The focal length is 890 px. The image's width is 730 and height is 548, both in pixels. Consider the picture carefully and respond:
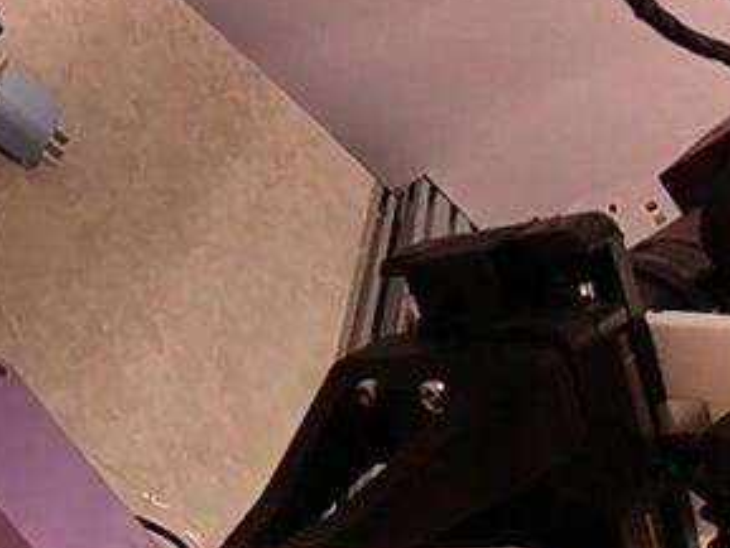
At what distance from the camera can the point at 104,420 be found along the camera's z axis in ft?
1.344

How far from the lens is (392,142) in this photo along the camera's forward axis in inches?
32.73

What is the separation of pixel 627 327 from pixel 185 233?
1.314 ft

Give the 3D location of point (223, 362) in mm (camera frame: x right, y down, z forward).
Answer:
(-80, 50, 501)

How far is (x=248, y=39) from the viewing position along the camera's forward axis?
2.593 feet

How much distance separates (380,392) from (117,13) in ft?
1.682

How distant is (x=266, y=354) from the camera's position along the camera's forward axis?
0.534 m

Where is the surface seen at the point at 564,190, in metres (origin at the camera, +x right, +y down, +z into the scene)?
(0.189, -0.080, 0.835)

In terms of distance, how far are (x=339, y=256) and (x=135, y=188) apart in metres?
0.186

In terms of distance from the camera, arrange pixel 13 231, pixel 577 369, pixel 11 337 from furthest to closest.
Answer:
pixel 13 231
pixel 11 337
pixel 577 369

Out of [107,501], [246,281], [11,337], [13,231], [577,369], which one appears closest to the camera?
[577,369]

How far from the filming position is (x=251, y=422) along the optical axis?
0.490 meters

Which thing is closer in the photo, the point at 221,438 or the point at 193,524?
the point at 193,524

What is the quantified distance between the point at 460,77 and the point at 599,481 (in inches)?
25.81

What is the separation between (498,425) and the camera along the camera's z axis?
0.542 ft

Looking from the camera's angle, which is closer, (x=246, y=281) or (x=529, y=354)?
(x=529, y=354)

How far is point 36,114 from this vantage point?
444 mm

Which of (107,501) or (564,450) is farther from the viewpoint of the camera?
(107,501)

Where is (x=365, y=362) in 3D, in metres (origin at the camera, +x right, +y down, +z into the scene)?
(0.000, 0.019, 0.194)

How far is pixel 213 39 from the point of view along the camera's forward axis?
27.89 inches

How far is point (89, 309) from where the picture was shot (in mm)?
443

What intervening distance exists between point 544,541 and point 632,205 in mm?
703

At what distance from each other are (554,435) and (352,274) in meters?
0.498
